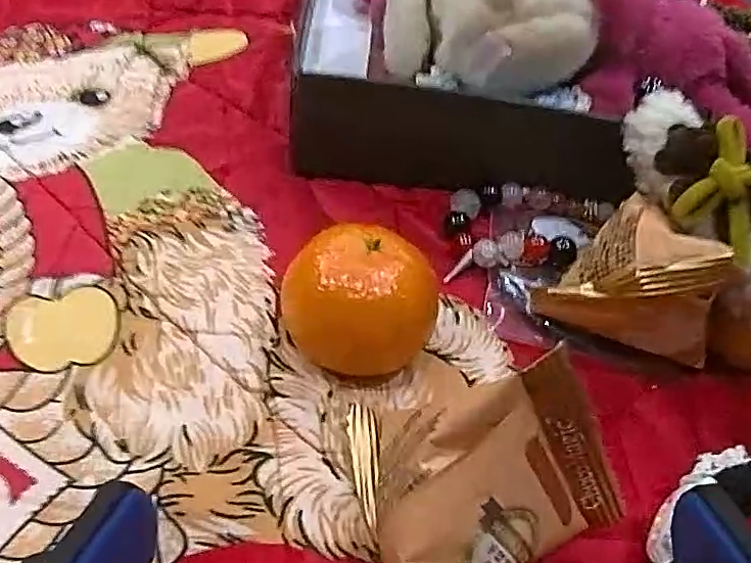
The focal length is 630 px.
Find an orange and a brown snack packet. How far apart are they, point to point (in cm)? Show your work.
Orange: at (361, 299), depth ~ 14.3 cm
Brown snack packet: at (497, 494), depth ~ 11.0 cm
Gap across the image ~ 4.4 cm
Depth gap = 14.3 - 11.0 = 3.3 cm
Distance = sqrt(gap across the image**2 + depth gap**2) = sqrt(4.4**2 + 3.3**2) = 5.5 cm
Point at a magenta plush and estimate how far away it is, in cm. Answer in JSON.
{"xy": [721, 54], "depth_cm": 23.4}
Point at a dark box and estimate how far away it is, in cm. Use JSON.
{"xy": [425, 126], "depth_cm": 19.6}
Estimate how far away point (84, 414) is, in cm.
13.2
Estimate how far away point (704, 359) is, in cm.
17.6
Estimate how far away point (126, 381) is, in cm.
14.1
